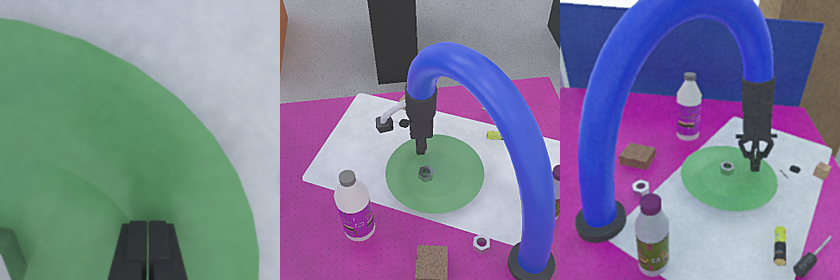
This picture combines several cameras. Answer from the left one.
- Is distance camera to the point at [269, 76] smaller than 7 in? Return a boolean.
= true
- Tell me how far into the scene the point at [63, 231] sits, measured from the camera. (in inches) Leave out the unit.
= 5.1
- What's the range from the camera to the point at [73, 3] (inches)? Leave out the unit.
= 4.4
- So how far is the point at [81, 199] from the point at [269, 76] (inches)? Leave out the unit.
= 3.7
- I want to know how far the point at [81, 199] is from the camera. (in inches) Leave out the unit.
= 5.0
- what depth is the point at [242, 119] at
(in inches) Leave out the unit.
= 5.2
